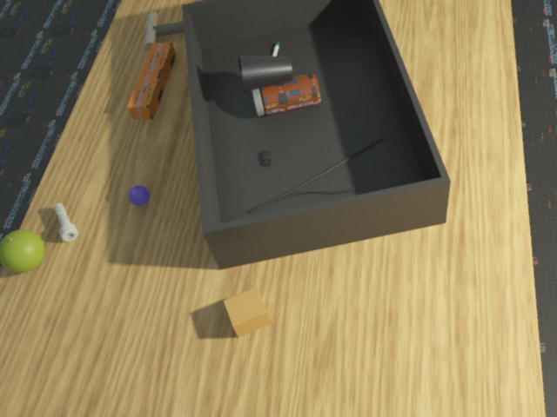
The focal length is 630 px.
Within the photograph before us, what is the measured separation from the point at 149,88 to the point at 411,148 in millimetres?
565

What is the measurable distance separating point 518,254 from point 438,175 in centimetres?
18.6

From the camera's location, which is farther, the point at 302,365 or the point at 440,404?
the point at 302,365

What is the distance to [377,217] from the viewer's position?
1.039m

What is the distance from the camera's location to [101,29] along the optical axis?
300.8cm

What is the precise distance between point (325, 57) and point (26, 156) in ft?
5.512

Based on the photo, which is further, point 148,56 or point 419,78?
point 148,56

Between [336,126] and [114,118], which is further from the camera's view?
[114,118]

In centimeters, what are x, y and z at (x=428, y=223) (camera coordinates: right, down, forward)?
(25.7, 2.6, 107.7)

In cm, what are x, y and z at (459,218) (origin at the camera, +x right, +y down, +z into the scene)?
(31.3, 1.7, 108.5)

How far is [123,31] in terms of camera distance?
1.528 meters

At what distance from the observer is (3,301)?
1130 mm

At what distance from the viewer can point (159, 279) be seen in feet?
3.633

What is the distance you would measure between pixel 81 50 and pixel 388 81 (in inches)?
81.41

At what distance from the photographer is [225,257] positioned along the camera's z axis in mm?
1069

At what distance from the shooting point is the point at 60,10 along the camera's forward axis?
3.149 meters

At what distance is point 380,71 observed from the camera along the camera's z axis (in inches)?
51.70
